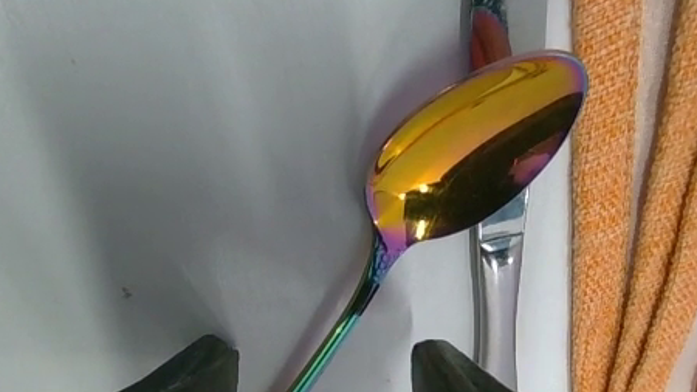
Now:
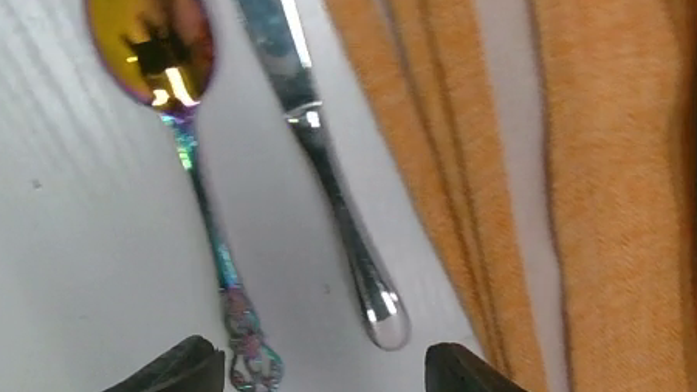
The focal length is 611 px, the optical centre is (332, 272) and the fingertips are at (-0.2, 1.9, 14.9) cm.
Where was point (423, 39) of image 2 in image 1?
[680, 185]
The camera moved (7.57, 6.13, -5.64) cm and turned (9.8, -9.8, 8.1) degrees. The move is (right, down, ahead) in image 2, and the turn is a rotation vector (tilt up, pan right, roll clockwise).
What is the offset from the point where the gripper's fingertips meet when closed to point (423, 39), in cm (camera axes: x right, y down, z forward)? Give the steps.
Match in image 1: (680, 185)
Lens distortion: small
Corrected for the turn = (680, 185) rotated by (-9.8, 9.8, -8.1) degrees = (816, 225)
Shift in x = 816 − 423 = 393 px
Pixels from centre = 816 − 332 = 484 px
Depth = (focal length × move right − pixels from centre × move ahead) ÷ shift = (611 × 7.57 − 484 × (-5.64)) ÷ 393 = (4625.27 − (-2729.76)) ÷ 393 = 7355.03 ÷ 393 = 18.7 cm
Right of the camera = (x − centre x) × depth ÷ focal length = (423 − 332) × 18.7 ÷ 611 = 2.8 cm
Down from the camera = (y − centre y) × depth ÷ focal length = (39 − 272) × 18.7 ÷ 611 = -7.1 cm
Offset = (right, down, depth) − fingertips = (2.8, -7.1, 18.7) − (-0.2, 1.9, 14.9) = (3.0, -9.0, 3.8) cm
Between the fingers? no
